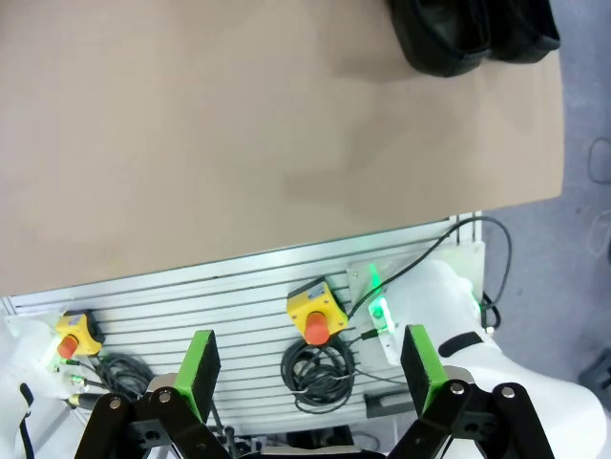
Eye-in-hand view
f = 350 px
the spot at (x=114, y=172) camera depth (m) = 0.354
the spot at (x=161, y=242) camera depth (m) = 0.390
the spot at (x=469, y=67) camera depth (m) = 0.254
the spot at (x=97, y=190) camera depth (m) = 0.362
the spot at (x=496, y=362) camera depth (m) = 0.333
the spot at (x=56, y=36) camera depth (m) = 0.282
